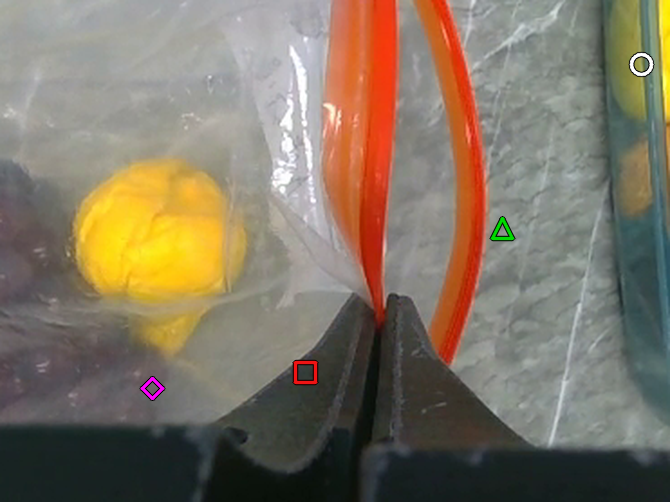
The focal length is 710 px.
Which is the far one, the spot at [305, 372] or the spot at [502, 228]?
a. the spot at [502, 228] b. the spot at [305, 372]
a
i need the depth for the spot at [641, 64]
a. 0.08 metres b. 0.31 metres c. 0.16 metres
b
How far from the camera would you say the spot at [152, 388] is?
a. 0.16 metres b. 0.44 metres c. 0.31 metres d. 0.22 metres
c
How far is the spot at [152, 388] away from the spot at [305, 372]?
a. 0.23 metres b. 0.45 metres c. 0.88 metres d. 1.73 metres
a
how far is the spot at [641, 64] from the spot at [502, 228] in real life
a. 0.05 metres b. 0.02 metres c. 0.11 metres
c
